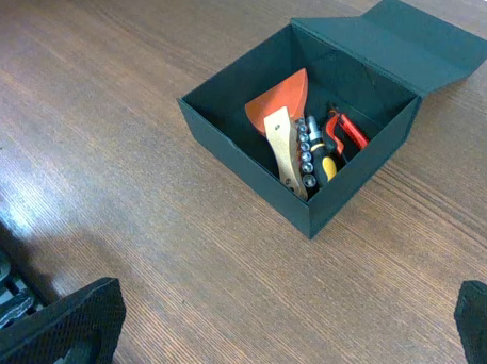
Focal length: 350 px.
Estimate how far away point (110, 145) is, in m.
0.459
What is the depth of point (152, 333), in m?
0.335
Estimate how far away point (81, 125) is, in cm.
48.0
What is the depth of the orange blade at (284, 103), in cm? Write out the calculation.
Real size: about 8.2 cm
Edge pixels: (253, 123), (307, 89)
Apparent size = sqrt((307 - 253)^2 + (123 - 89)^2) = 64 px
Depth = focal length * real size / apparent size = 350 * 8.2 / 64 = 44.8 cm
